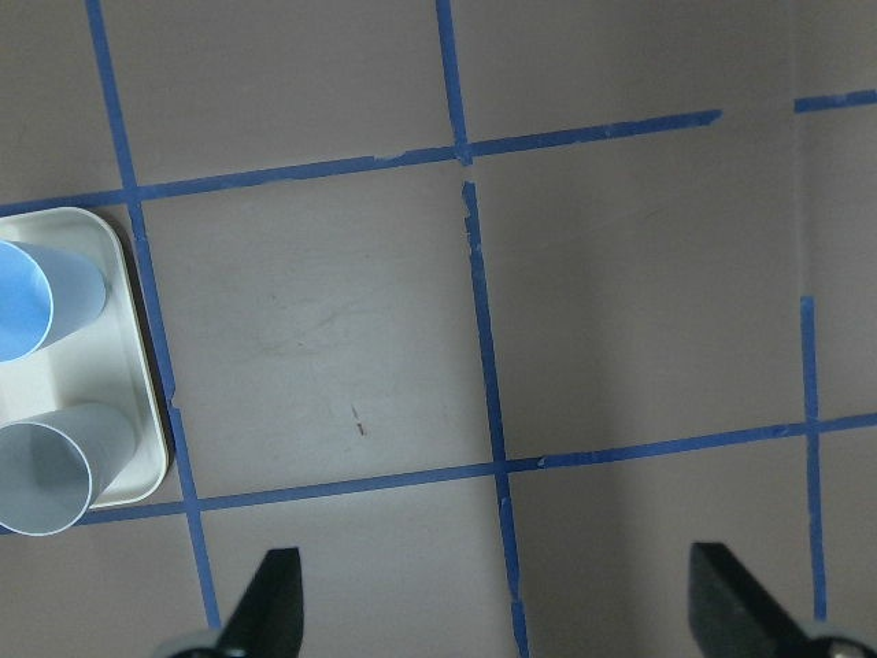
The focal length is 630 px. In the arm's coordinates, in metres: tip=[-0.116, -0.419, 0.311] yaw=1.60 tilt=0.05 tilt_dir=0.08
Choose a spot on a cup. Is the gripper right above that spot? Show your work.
Cup: pixel (62, 455)
Spot straight below the gripper: (457, 342)
Gap right in the picture ≈ -0.290 m
Gap up in the picture ≈ -0.079 m
Picture right, in the arm's axes = (cos(yaw), sin(yaw)) = (cos(1.60), sin(1.60)) = (-0.029, 1.000)
Picture up, in the arm's axes = (-sin(yaw), cos(yaw)) = (-1.000, -0.029)
Move = gap right × picture right + gap up × picture up = -0.290 × (-0.029, 1.000) + (-0.079) × (-1.000, -0.029) = (0.087, -0.288) m
Target = tip + move = (-0.116, -0.419) + (0.087, -0.288) = (-0.029, -0.707) m
Length of the move = √(0.087² + (-0.288)²) = 0.301 m
Lined up (within 0.02 m)? 0.301 ≥ 0.02, so no
